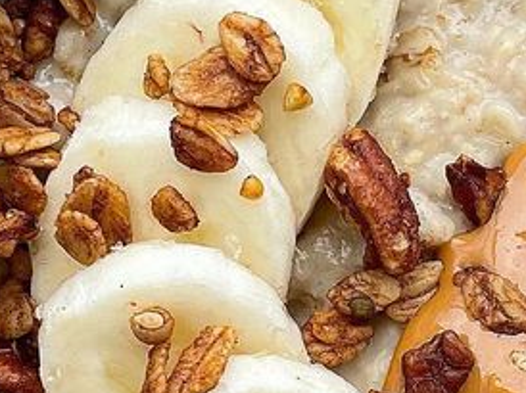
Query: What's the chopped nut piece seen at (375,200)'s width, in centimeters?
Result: ~0.8 cm
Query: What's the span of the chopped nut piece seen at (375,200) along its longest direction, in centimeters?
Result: ~1.7 cm
